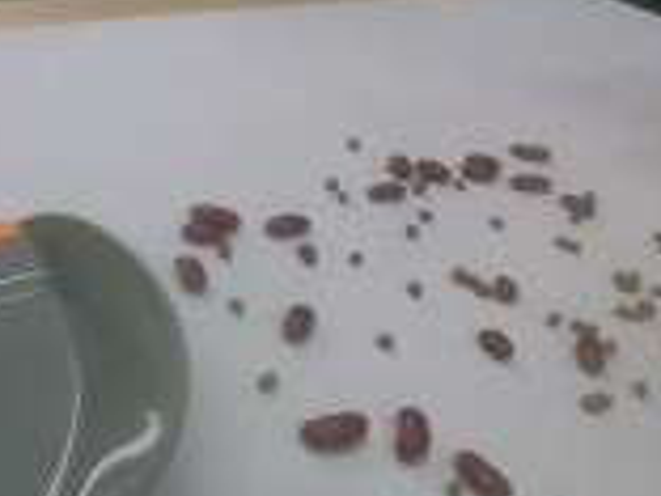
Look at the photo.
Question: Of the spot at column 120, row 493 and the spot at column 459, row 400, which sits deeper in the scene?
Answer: The spot at column 459, row 400

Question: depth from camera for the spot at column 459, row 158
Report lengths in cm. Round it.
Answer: 40 cm

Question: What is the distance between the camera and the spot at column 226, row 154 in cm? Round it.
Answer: 36 cm

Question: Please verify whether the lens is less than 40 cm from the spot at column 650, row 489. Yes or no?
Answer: Yes

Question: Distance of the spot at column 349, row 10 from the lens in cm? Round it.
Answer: 56 cm

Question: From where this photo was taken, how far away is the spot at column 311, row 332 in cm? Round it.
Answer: 27 cm

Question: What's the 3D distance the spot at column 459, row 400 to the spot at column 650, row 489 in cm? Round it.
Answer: 5 cm

